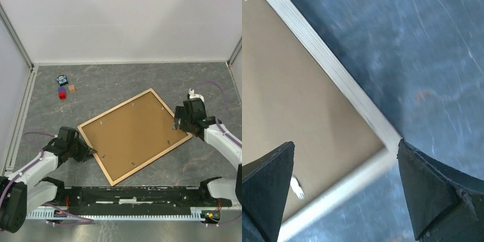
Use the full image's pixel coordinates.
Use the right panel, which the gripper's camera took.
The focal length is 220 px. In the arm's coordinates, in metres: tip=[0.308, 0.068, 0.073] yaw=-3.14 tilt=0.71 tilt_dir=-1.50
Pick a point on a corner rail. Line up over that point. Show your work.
Corner rail: pixel (336, 70)
Spot straight below the gripper: (350, 127)
Gap right in the image ≈ -0.012 m
Gap up in the image ≈ 0.054 m
Image right, in the arm's axes = (cos(yaw), sin(yaw)) = (cos(-3.14), sin(-3.14)) = (-1.000, -0.002)
Image up, in the arm's axes = (-sin(yaw), cos(yaw)) = (0.002, -1.000)
Move = gap right · image right + gap up · image up = -0.012 · (-1.000, -0.002) + 0.054 · (0.002, -1.000) = (0.012, -0.054) m
Target = tip + move = (0.308, 0.068) + (0.012, -0.054) = (0.320, 0.014) m
Length of the move = √(0.012² + (-0.054)²) = 0.055 m
Lined up before moving (within 0.02 m)? 0.055 ≥ 0.02, so no
